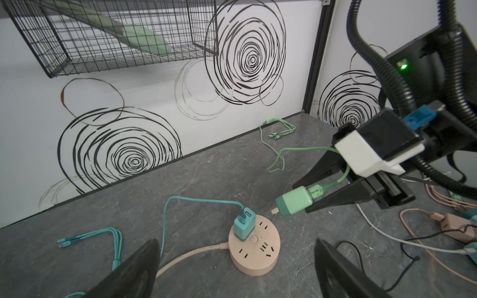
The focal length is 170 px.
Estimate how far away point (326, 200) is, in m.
0.207
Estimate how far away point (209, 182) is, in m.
0.482
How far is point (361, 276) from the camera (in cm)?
6.5
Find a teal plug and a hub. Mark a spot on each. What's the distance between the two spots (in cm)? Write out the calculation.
Teal plug: pixel (243, 224), depth: about 30.0 cm
Hub: pixel (254, 247), depth: about 31.2 cm
Difference in the image plane: about 5.1 cm
Depth difference = 31.2 - 30.0 = 1.2 cm
Straight-line distance = sqrt(difference in the image plane^2 + depth difference^2) = sqrt(5.1^2 + 1.2^2) = 5.2 cm
